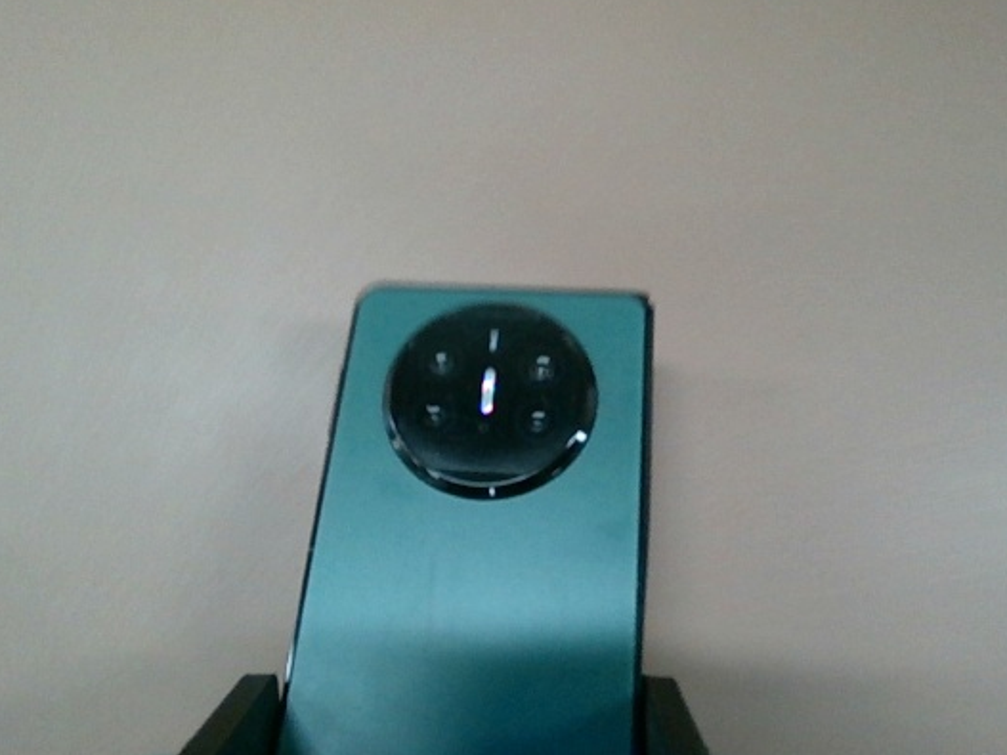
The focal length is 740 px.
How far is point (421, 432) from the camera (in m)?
0.158
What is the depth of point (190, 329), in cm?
21.4
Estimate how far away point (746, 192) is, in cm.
22.6
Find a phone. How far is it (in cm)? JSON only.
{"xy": [459, 744], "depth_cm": 14.2}
